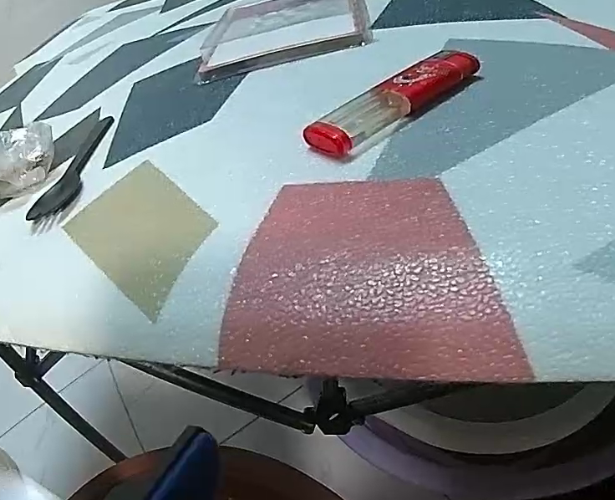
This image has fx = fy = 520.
Seen from the camera, the point at column 124, row 375 lies at a depth of 83 cm.
Between the point at column 267, row 405 and the point at column 360, row 28, the one lying at greater depth is the point at column 267, row 405.
When the point at column 524, row 46 and the point at column 590, row 147 are compared by distance to the camera, the closer is the point at column 590, row 147.
